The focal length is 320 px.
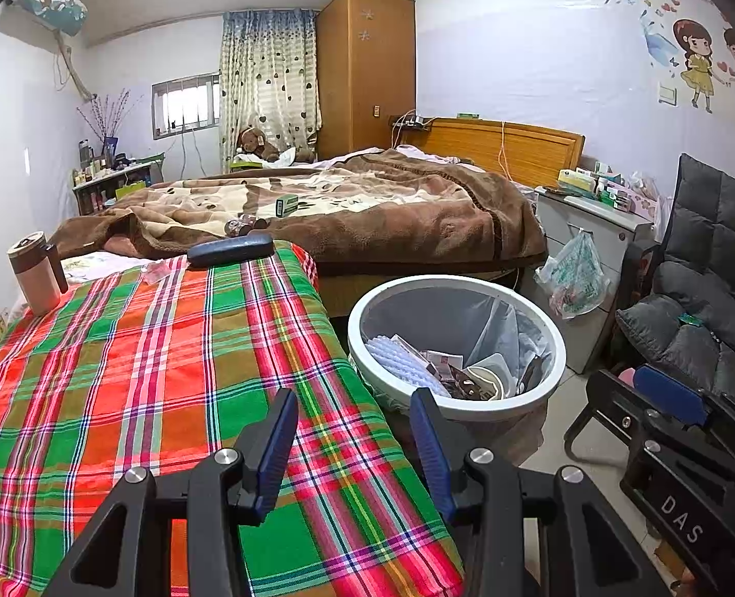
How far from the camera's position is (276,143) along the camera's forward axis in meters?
2.468

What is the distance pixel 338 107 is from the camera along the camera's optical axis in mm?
2086

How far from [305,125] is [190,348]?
272.5 cm

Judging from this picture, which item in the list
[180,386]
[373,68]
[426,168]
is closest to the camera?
[180,386]

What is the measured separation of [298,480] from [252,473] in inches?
5.05

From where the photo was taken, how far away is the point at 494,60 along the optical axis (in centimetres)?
132.7

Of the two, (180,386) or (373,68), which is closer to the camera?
(180,386)

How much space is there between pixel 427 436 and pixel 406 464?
122 mm

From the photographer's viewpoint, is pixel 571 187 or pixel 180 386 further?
pixel 571 187

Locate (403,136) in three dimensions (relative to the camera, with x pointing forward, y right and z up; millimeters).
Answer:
(2087, 272, 1183)

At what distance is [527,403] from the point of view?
0.225m

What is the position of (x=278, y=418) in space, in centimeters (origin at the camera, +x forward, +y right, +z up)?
(9.4, -2.9, -3.9)

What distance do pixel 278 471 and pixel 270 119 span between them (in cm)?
291.7

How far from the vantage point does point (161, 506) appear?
5.5 cm

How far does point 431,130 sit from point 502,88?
0.616m

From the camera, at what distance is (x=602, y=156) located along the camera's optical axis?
983 mm

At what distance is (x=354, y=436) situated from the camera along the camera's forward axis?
0.207m

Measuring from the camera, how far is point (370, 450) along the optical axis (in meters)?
0.198

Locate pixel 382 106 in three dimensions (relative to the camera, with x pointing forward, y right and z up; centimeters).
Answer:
(199.9, 12.2, 140.7)

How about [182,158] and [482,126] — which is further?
[182,158]

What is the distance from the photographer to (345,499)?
0.164 meters

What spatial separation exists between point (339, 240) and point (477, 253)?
44.0cm

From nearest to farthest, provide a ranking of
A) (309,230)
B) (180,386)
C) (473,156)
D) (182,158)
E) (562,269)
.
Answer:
(180,386), (309,230), (562,269), (473,156), (182,158)
